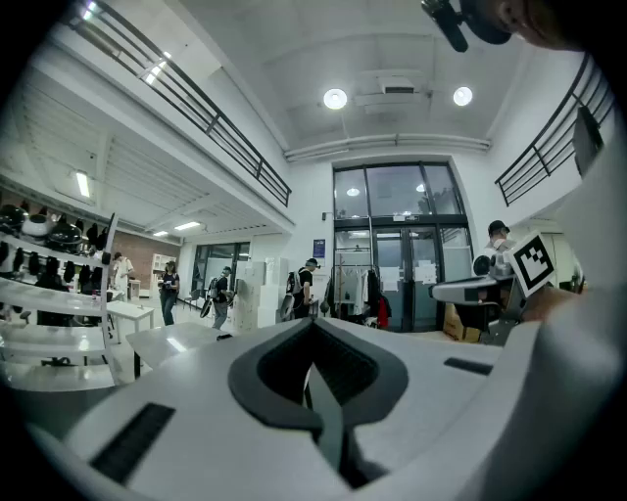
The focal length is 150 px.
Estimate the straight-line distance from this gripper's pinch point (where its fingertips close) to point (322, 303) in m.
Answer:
3.13

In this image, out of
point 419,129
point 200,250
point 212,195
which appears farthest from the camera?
point 200,250

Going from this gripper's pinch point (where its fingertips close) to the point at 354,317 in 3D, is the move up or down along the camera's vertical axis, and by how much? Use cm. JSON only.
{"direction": "down", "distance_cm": 152.2}

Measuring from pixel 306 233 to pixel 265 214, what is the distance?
125.1 cm

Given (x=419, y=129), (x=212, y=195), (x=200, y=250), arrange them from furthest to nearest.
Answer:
(x=200, y=250)
(x=419, y=129)
(x=212, y=195)

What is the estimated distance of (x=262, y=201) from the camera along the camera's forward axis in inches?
104.09

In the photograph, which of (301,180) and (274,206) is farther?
(301,180)

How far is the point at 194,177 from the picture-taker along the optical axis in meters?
1.49

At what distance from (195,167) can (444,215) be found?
5.02 m

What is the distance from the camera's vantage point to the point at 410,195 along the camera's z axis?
338.1cm

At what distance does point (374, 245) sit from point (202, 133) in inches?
149.47

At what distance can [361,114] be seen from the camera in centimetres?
294.3

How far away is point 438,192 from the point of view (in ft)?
10.34

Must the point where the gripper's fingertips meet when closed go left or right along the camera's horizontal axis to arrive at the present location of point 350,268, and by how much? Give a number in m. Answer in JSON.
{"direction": "right", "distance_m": 0.862}

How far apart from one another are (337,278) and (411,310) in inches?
75.32

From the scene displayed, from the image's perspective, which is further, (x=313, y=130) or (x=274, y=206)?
(x=313, y=130)

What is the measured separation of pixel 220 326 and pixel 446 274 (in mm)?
5545

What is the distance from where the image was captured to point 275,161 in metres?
3.56

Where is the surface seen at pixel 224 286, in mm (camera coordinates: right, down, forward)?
(-2066, 911, 3167)

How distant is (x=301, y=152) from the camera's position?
3861 millimetres

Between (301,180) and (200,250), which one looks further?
(200,250)

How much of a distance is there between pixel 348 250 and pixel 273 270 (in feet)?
6.13

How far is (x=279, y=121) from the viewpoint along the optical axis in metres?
3.17

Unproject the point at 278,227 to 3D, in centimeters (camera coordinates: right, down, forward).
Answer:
(-77.3, -48.3, 339.1)

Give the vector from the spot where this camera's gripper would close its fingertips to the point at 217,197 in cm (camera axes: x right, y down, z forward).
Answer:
(-166.8, -94.9, 215.0)

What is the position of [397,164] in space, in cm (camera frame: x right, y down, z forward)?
(249.9, -244.2, 363.6)

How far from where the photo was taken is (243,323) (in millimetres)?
3282
